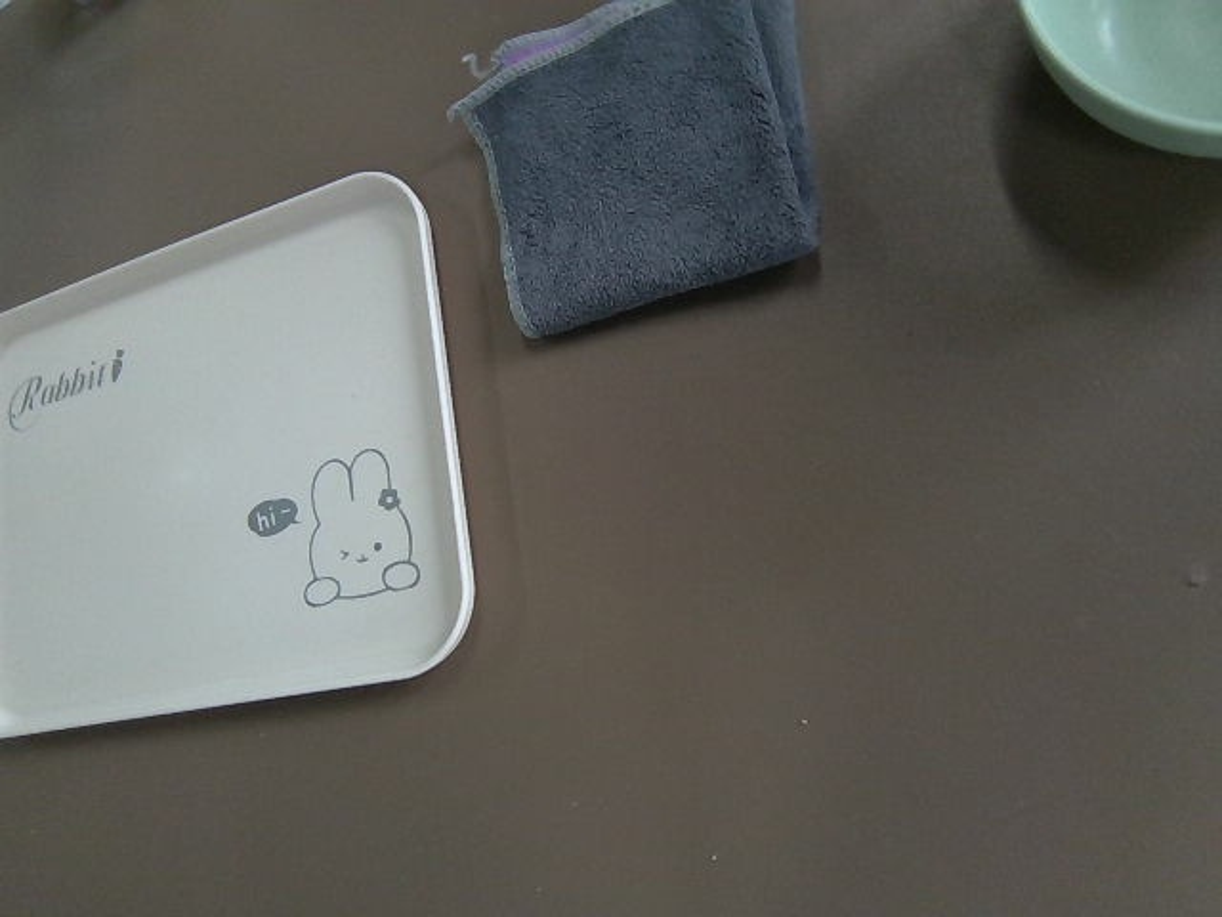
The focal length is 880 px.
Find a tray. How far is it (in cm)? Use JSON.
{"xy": [235, 516], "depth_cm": 41.2}
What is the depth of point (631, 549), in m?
0.339
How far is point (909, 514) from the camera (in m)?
0.303
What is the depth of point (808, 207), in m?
0.321
